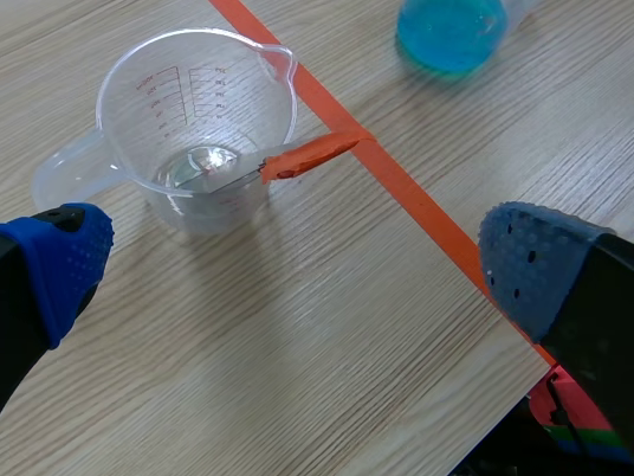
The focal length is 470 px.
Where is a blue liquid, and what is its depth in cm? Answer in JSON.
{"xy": [451, 25], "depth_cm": 30.3}
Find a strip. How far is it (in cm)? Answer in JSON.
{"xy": [403, 188], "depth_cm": 30.2}
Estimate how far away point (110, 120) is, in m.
0.224
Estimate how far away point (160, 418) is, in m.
0.243
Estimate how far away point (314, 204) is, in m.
0.296
